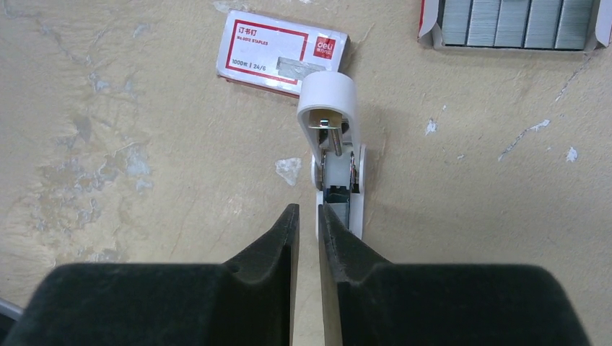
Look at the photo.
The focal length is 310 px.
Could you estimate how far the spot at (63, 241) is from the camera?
23.9 centimeters

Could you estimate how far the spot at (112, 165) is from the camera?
22.0 centimeters

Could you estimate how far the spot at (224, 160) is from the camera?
20.1 centimeters

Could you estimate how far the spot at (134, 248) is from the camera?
22.5 centimeters

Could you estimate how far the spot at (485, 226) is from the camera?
17.3 centimeters

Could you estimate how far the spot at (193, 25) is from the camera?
19.3 centimeters

